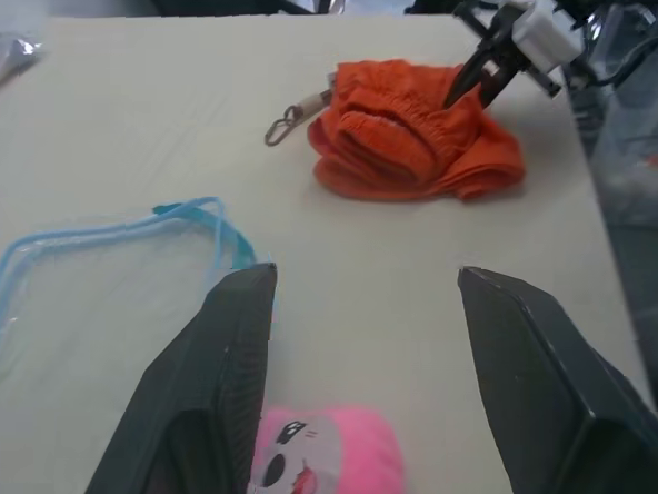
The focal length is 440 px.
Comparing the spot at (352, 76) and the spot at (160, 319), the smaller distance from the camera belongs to the spot at (160, 319).
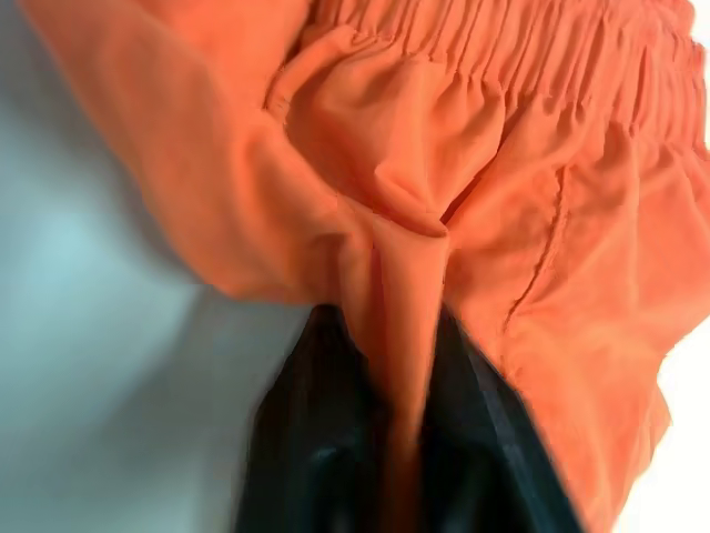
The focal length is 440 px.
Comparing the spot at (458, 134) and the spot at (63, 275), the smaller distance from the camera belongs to the spot at (63, 275).
